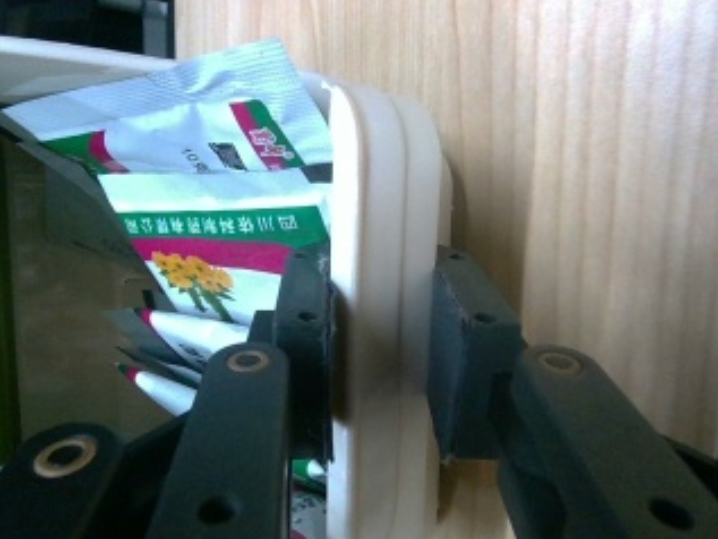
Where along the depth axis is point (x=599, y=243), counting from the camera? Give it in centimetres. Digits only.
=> 11.2
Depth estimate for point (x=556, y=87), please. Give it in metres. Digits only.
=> 0.118
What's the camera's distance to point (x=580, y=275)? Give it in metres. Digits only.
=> 0.116
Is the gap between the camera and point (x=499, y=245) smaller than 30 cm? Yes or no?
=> yes
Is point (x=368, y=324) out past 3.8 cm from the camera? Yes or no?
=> yes
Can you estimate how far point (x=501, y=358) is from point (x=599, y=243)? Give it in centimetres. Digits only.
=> 5.2
